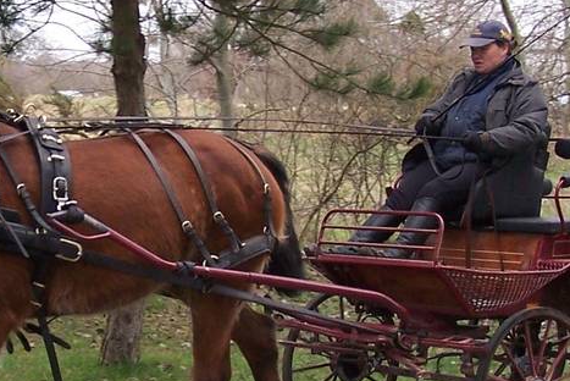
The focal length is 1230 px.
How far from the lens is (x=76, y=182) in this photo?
6256mm

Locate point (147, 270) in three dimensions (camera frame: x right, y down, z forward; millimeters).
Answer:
(-720, 417, 6379)

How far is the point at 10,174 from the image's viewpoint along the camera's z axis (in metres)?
6.04

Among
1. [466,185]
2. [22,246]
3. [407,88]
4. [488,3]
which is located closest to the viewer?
[22,246]

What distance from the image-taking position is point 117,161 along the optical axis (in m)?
6.53

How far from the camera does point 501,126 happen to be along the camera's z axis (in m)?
7.21

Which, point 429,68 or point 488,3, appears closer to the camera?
point 429,68

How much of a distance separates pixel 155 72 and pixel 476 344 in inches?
306

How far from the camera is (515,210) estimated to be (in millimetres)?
7260

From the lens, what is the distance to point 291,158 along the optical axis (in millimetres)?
12980

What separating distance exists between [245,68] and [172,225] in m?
6.22

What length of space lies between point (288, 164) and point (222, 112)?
4.56 feet

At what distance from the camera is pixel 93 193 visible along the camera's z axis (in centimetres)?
629

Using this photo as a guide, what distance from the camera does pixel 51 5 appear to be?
28.3 feet

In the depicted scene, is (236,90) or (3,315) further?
(236,90)

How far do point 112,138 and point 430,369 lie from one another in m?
5.11

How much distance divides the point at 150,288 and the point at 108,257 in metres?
0.40

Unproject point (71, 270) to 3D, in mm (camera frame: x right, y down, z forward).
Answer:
(-1087, 406, 6210)

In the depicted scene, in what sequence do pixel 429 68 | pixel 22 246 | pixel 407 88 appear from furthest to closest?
pixel 429 68, pixel 407 88, pixel 22 246

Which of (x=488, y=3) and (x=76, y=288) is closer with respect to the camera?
(x=76, y=288)

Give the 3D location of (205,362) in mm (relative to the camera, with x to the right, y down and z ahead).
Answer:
(-439, 950, 6767)

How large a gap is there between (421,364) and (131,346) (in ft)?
10.3

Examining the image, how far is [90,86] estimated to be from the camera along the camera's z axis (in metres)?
12.0
